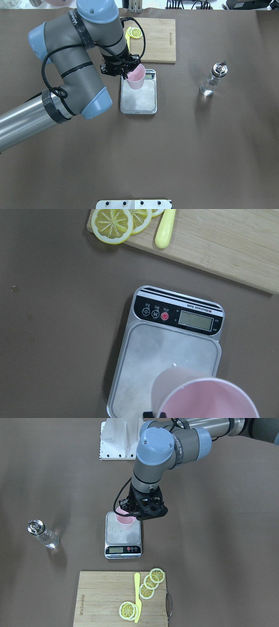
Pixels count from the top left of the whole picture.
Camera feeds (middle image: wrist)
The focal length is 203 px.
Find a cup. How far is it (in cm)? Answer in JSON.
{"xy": [205, 400], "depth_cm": 22.1}
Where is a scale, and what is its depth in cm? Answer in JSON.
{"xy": [144, 361], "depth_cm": 28.6}
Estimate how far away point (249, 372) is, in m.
0.35
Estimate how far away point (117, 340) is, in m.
0.32
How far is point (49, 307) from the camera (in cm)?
30.1
